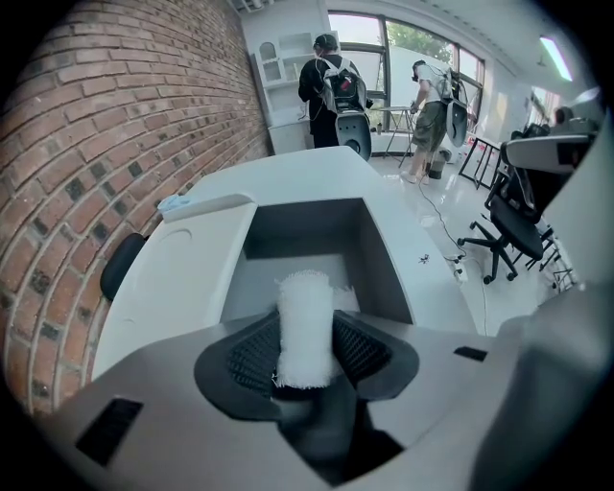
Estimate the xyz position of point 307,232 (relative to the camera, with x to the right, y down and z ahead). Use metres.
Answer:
(0.002, -0.012, 0.165)

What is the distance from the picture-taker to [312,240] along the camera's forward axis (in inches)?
6.70

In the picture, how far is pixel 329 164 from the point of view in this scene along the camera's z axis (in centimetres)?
35.9

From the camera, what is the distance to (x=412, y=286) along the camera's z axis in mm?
127

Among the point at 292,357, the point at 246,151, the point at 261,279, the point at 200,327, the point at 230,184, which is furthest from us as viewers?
the point at 246,151

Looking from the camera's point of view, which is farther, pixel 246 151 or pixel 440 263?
pixel 246 151

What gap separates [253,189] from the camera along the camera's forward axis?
12.80 inches

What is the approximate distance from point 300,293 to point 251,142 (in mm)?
1570

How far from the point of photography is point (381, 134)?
6.521 ft

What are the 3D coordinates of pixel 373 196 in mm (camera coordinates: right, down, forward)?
(121, -83, 237)

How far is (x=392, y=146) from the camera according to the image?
82.18 inches

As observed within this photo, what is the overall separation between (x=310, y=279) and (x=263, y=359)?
0.064 m

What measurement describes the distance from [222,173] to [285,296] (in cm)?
57.8

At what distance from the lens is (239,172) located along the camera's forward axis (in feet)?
1.446

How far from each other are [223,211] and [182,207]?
2.46 inches

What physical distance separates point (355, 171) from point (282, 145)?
5.434ft

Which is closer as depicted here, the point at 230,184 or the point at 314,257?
the point at 314,257

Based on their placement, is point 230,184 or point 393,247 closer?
point 393,247

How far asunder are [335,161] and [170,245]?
405 mm

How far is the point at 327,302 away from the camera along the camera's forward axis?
0.101 meters

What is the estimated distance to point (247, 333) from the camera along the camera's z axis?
7.0 centimetres

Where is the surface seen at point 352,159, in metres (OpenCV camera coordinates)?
(0.132, -0.236, 0.367)

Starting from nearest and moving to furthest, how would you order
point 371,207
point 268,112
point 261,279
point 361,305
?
point 361,305 → point 261,279 → point 371,207 → point 268,112
